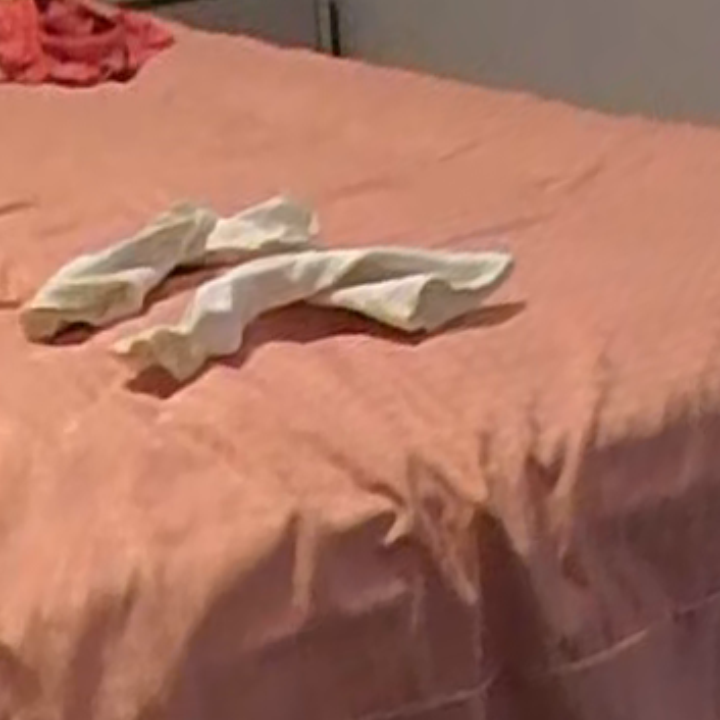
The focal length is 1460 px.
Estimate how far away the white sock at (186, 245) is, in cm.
81.5
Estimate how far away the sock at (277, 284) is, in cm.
69.8
